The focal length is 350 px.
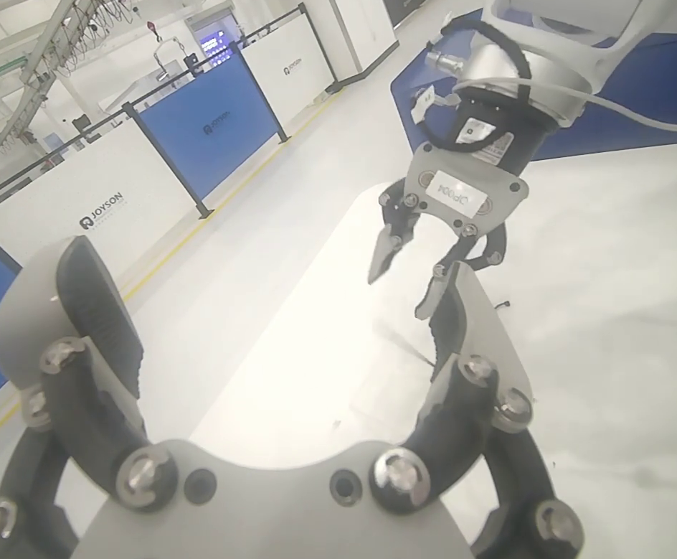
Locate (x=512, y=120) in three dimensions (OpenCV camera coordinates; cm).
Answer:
(10.9, -10.0, 22.4)

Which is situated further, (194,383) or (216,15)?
(216,15)

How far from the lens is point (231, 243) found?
2451 millimetres

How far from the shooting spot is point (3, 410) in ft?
6.50

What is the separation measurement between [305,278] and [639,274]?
410 millimetres

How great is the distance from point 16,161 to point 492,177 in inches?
319.20

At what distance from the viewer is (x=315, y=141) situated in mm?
3324

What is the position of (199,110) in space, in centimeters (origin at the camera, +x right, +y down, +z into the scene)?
(-130.2, -159.7, 295.8)

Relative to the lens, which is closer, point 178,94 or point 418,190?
point 418,190

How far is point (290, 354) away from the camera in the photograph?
478 millimetres

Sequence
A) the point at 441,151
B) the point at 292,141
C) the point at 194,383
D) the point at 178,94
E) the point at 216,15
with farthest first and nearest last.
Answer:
the point at 216,15 → the point at 292,141 → the point at 178,94 → the point at 194,383 → the point at 441,151

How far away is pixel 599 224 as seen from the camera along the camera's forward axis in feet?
1.43

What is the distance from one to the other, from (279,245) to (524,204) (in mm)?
1722

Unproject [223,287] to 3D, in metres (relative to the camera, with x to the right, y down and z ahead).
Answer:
(-0.696, 0.052, 2.030)

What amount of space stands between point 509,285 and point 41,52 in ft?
25.65

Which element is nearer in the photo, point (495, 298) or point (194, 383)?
point (495, 298)

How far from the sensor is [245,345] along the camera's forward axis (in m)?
1.56

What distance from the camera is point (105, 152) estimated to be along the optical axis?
93.70 inches

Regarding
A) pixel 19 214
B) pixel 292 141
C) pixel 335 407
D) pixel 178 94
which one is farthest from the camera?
pixel 292 141

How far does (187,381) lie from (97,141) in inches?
82.52

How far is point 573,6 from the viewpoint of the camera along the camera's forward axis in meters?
0.18

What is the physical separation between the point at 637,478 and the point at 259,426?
337 mm

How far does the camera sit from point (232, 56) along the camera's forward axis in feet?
10.31
